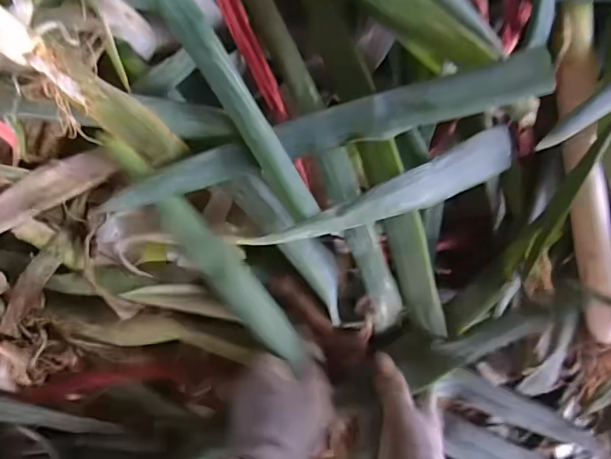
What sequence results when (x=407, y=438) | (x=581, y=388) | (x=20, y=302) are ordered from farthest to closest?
(x=581, y=388) > (x=20, y=302) > (x=407, y=438)

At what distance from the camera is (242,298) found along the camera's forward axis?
0.375 m

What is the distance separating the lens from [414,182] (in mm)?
362

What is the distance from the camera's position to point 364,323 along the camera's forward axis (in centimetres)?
39.6

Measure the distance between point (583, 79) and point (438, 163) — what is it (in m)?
0.156

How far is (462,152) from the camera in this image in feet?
1.260

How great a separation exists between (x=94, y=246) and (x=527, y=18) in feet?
1.305

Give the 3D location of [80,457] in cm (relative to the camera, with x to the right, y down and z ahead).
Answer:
(-21.4, 21.8, 45.2)

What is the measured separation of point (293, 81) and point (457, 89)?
12.1cm

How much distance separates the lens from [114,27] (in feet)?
1.140

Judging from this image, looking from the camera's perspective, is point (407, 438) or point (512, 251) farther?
point (512, 251)

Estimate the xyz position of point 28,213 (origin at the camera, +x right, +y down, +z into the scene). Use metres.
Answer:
(-0.210, -0.012, 0.360)

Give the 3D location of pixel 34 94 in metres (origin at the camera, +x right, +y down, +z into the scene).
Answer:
(-0.175, -0.087, 0.306)

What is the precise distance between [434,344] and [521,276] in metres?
0.099

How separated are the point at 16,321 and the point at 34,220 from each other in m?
0.109

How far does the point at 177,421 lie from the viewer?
17.53 inches

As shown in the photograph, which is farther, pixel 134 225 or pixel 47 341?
pixel 47 341

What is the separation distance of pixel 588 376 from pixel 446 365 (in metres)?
0.169

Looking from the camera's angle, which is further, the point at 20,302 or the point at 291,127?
the point at 20,302

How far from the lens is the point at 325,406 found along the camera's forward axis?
34.4cm

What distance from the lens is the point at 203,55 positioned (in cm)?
33.7

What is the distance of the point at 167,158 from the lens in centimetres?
35.6

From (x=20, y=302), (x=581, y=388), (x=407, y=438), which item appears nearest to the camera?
(x=407, y=438)
